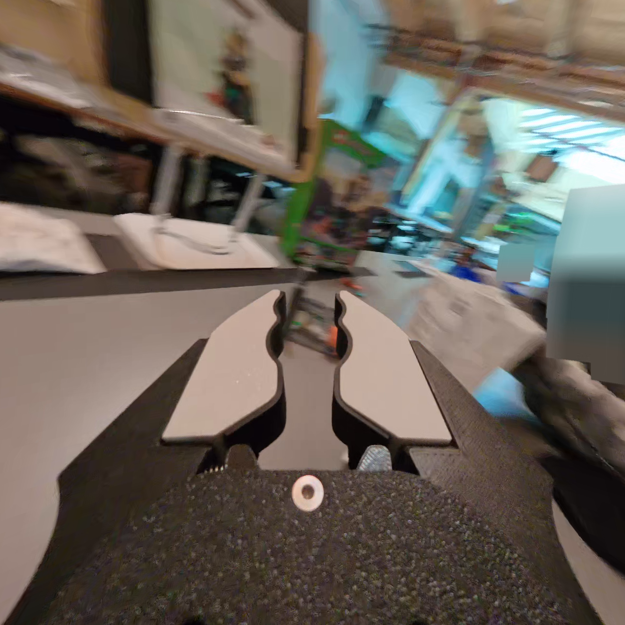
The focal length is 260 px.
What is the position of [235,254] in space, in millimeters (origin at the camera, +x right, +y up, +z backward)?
(-139, 106, -475)

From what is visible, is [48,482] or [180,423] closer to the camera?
[180,423]

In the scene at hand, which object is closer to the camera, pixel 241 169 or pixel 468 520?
pixel 468 520

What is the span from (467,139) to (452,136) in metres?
0.271

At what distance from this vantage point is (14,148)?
1.503 meters

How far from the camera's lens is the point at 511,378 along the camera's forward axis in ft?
1.871

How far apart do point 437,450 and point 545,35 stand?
600.8 centimetres

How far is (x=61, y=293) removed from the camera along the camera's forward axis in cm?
25.1

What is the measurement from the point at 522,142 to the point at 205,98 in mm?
6350

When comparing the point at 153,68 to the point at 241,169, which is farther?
the point at 241,169

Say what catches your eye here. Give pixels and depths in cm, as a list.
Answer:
- green box (324, 202): 52.7 cm

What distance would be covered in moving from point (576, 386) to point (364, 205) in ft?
1.570

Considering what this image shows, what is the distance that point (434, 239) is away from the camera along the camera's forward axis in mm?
4712

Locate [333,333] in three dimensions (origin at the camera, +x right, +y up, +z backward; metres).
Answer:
(0.027, -0.028, -0.338)

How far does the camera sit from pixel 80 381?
196 millimetres

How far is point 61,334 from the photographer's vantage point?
0.218 m

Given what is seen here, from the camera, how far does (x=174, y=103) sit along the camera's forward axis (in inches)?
11.94

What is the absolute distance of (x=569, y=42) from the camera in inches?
134.24
